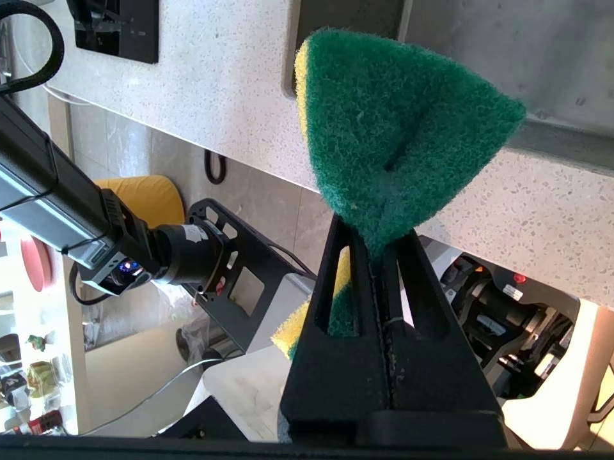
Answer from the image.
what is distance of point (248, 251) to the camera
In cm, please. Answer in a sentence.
It's roughly 61 cm from the lens.
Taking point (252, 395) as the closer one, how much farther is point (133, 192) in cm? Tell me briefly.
Roughly 190 cm.
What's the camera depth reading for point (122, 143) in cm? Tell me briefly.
284 cm, roughly.
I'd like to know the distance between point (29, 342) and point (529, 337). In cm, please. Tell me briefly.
Just about 166 cm.
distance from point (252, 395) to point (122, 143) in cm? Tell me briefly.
approx 289 cm
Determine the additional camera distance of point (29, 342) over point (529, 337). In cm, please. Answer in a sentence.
Point (29, 342) is 56 cm farther back.
